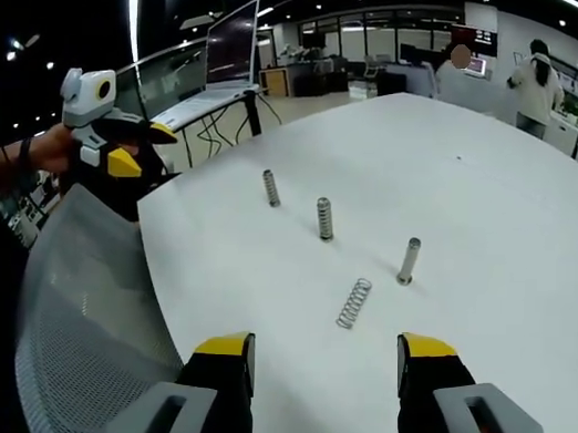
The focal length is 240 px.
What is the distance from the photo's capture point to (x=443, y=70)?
879mm

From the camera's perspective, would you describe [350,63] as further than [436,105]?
Yes

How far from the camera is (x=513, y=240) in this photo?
21.3cm

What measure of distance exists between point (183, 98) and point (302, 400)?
626.0cm

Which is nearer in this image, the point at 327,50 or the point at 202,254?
the point at 202,254

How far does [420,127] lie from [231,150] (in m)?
0.52

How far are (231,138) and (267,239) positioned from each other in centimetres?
294.1

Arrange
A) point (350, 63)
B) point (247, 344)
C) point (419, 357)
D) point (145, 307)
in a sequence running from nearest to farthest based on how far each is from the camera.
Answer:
point (419, 357) → point (247, 344) → point (145, 307) → point (350, 63)

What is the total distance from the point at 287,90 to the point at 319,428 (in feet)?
17.52

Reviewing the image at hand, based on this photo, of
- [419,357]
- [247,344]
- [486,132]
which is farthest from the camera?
[486,132]

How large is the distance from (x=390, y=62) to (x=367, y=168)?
17.174 ft

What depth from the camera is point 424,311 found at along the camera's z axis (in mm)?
186

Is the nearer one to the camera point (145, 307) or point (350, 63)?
point (145, 307)

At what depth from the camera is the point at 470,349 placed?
14.1cm

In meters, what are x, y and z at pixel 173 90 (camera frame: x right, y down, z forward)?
(-2.938, -3.121, 4.686)

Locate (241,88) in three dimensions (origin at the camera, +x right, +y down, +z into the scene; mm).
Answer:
(-127, -324, 524)

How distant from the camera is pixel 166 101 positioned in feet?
15.55

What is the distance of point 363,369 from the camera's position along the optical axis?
6.33 inches

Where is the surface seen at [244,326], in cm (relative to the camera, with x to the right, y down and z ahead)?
(-4.8, 10.9, 21.7)

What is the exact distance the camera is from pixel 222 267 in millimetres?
286

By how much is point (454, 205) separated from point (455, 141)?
12.08 inches

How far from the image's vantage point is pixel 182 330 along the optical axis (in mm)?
223

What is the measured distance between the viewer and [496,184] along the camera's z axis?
0.31 metres
